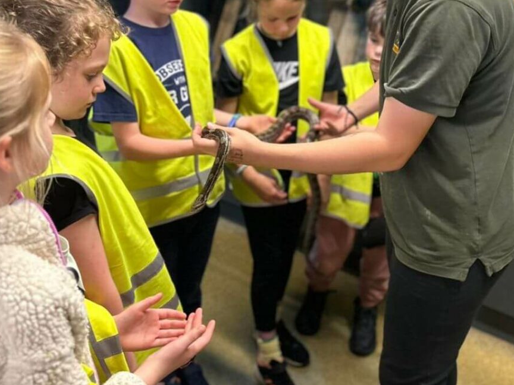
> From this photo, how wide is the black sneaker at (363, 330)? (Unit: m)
0.077 meters
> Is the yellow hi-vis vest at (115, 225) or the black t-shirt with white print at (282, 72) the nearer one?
the yellow hi-vis vest
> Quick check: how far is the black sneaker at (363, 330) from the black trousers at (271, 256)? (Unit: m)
0.431 meters
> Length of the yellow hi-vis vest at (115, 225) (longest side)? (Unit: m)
0.525 meters
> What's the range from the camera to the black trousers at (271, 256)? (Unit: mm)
2745 millimeters
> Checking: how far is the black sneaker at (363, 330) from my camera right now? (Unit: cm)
289.8 centimeters
